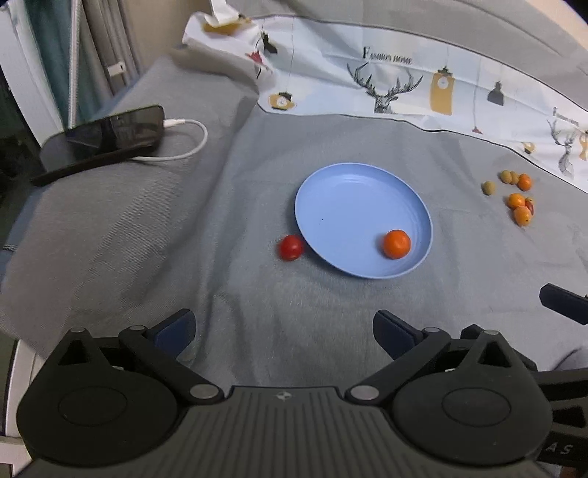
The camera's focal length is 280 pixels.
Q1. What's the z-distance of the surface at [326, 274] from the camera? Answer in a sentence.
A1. In camera coordinates, the surface at [326, 274] has a depth of 32.7 cm.

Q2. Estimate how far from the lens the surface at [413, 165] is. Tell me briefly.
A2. The depth of the surface at [413, 165] is 43.8 cm.

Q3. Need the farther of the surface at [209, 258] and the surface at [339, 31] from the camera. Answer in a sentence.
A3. Depth comparison of the surface at [209, 258] and the surface at [339, 31]: the farther is the surface at [339, 31].

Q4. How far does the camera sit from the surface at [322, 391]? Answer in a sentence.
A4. In camera coordinates, the surface at [322, 391] has a depth of 6.1 cm.

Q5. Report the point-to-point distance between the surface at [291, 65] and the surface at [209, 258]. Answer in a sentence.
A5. A string stretched from the surface at [291, 65] to the surface at [209, 258] would measure 46.6 cm.

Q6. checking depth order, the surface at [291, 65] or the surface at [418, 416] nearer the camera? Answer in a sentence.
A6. In the comparison between the surface at [291, 65] and the surface at [418, 416], the closer to the camera is the surface at [418, 416].

